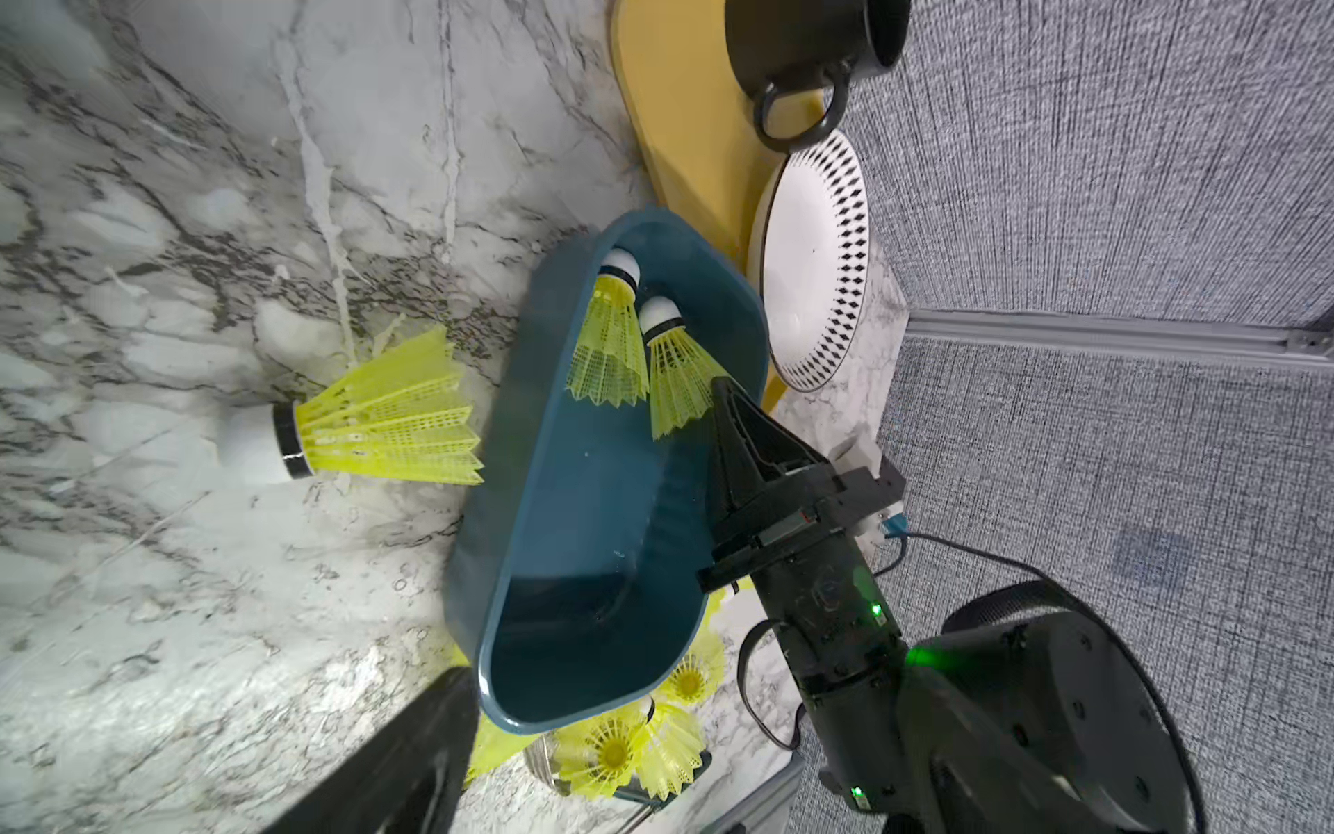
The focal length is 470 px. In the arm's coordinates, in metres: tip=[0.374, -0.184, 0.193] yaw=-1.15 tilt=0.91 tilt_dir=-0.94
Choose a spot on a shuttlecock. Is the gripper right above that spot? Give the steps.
Shuttlecock: at (383, 422)
Where the gripper would land: (359, 470)
Error right in the picture ≈ -0.001 m
Error up in the picture ≈ 0.028 m
Picture right, in the arm's axes = (cos(yaw), sin(yaw)) = (cos(-1.15), sin(-1.15)) = (0.408, -0.913)
Picture up, in the arm's axes = (-sin(yaw), cos(yaw)) = (0.913, 0.408)
Move = error right × picture right + error up × picture up = -0.001 × (0.408, -0.913) + 0.028 × (0.913, 0.408) = (0.025, 0.012) m
New position = tip + move = (0.374, -0.184) + (0.025, 0.012) = (0.399, -0.172) m
Distance to move = √(0.025² + 0.012²) = 0.028 m
Lined up (within 0.02 m)? 0.028 ≥ 0.02, so no
